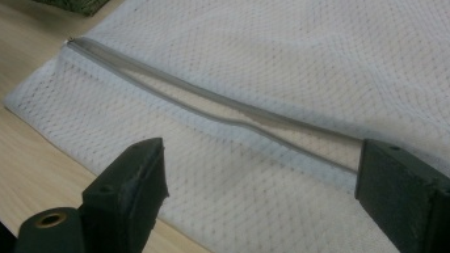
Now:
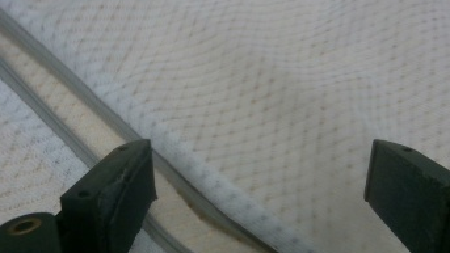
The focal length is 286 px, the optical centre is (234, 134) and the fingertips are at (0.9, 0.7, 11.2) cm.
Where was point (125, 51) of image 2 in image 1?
[198, 59]
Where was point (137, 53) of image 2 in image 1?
[204, 58]
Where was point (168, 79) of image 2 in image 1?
[224, 66]
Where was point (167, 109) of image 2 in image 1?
[228, 77]
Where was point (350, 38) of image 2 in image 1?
[322, 18]
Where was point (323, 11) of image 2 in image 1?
[302, 10]
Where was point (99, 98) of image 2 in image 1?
[191, 84]
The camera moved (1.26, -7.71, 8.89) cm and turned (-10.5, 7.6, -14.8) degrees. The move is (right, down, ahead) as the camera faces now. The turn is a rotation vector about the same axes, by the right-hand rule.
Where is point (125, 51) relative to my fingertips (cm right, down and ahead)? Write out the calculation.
Same point in image 1: (198, 59)
Lens distortion: small
Without the rotation = (198, 59) rotated by (10.5, -7.6, 14.8) degrees = (185, -15)
Parallax in y = -15 − 51 = -66 px
Pixels from centre = -15 − 134 = -149 px
Depth = (focal length × move down − pixels from centre × move ahead) ÷ parallax = (286 × (-7.71) − (-149) × 8.89) ÷ (-66) = (-2205.06 − (-1324.61)) ÷ (-66) = -880.45 ÷ (-66) = 13.3 cm
Right of the camera = (x − centre x) × depth ÷ focal length = (125 − 234) × 13.3 ÷ 286 = -5.1 cm
Down from the camera = (y − centre y) × depth ÷ focal length = (51 − 134) × 13.3 ÷ 286 = -3.9 cm
From the fingertips = (right, down, depth) − fingertips = (-5.1, -3.9, 13.3) − (0.9, 0.7, 11.2) = (-6.0, -4.6, 2.1) cm
Between the fingers? no
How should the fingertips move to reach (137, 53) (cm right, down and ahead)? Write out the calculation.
Same point in image 1: (204, 58)
Lens distortion: small
Without the rotation = (204, 58) rotated by (10.5, -7.6, 14.8) degrees = (191, -14)
Parallax in y = -14 − 53 = -67 px
Pixels from centre = -14 − 134 = -148 px
Depth = (focal length × move down − pixels from centre × move ahead) ÷ parallax = (286 × (-7.71) − (-148) × 8.89) ÷ (-67) = (-2205.06 − (-1315.72)) ÷ (-67) = -889.34 ÷ (-67) = 13.3 cm
Right of the camera = (x − centre x) × depth ÷ focal length = (137 − 234) × 13.3 ÷ 286 = -4.5 cm
Down from the camera = (y − centre y) × depth ÷ focal length = (53 − 134) × 13.3 ÷ 286 = -3.8 cm
From the fingertips = (right, down, depth) − fingertips = (-4.5, -3.8, 13.3) − (0.9, 0.7, 11.2) = (-5.4, -4.5, 2.1) cm
Between the fingers? no
